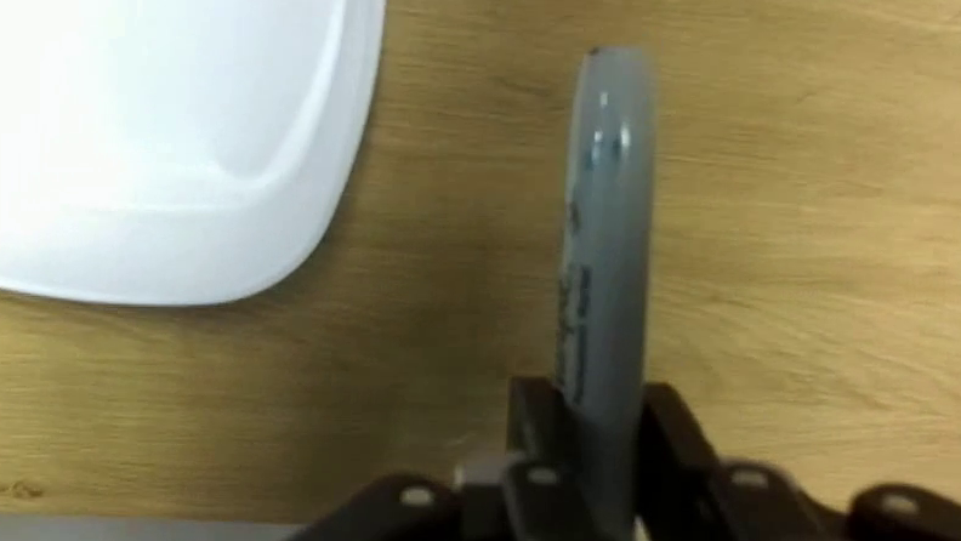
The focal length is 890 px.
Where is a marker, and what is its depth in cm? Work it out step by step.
Pixel: (614, 199)
Opposite edges: (559, 292), (645, 297)
Span in the image = √((645 - 559)² + (297 - 292)²) = 86 px
Real span ≈ 1.5 cm
Depth = focal length × real span / span in the image = 890 × 1.5 / 86 = 15.5 cm
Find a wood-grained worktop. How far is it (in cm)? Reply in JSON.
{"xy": [870, 285], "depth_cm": 39.4}
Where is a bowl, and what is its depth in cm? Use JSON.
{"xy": [57, 102], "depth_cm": 31.6}
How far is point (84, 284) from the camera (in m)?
0.322
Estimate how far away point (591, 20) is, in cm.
32.4
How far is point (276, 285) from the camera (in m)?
0.363
